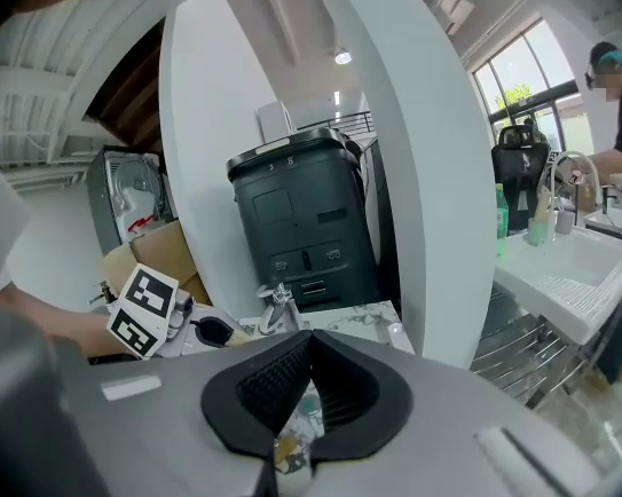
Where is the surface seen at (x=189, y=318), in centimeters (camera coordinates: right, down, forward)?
(-16.8, 9.7, 20.2)

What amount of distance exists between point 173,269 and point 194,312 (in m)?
0.575

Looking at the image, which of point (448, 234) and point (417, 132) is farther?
point (448, 234)

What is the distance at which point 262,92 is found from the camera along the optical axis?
5.724 feet

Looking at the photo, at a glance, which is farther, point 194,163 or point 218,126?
point 218,126

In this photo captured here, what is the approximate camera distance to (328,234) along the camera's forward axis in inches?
26.69

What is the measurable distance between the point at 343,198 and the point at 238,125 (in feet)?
3.683

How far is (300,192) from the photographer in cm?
64.7

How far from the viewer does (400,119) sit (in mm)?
284

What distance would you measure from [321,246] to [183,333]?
562 millimetres

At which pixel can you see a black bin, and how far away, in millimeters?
(299, 220), 675 millimeters

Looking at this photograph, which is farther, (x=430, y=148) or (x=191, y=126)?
(x=191, y=126)

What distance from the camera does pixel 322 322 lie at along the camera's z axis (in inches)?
15.65

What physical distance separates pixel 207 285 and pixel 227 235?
27.4cm

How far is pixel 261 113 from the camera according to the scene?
1.500 meters

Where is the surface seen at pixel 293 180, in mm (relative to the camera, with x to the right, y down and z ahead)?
(-66, -262, 638)

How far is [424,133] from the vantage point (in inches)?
10.67

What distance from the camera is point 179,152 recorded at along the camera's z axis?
59.2 centimetres
